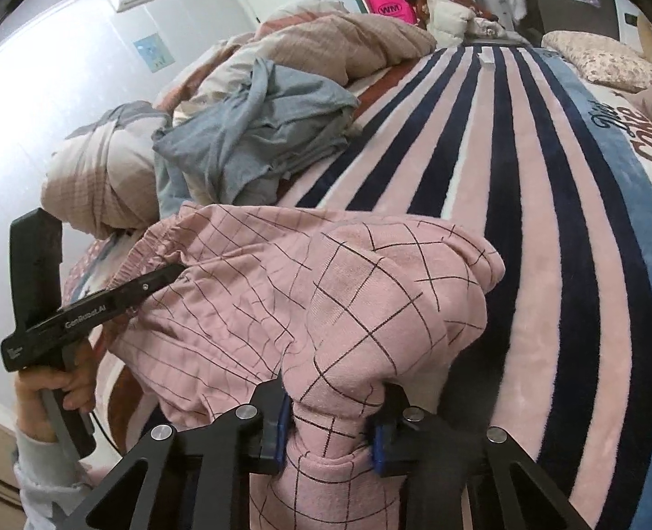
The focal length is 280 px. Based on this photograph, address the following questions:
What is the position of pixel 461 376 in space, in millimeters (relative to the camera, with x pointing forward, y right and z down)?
(138, 78, 62)

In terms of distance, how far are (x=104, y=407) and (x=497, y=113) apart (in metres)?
0.69

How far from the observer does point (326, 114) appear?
0.35 metres

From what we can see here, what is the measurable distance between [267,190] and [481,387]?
310 mm

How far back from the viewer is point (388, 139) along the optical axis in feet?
1.21

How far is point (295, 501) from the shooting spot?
0.07m

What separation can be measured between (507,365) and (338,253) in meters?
0.12

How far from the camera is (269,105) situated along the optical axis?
0.34 meters

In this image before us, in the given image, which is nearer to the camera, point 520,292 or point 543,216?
point 520,292

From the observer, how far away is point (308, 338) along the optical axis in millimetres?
90

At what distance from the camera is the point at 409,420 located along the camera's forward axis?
2.82 inches

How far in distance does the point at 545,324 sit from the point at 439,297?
11.4cm

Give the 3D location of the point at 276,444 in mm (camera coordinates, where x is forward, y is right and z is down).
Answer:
(67, -14, 50)

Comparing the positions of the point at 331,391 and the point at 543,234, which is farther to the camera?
the point at 543,234

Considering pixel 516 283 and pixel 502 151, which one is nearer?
pixel 516 283

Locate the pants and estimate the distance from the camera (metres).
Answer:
(314, 298), 0.097 metres

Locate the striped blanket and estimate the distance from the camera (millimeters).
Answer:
[537,206], 193 millimeters

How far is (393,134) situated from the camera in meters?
0.38

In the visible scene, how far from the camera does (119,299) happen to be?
0.16 m
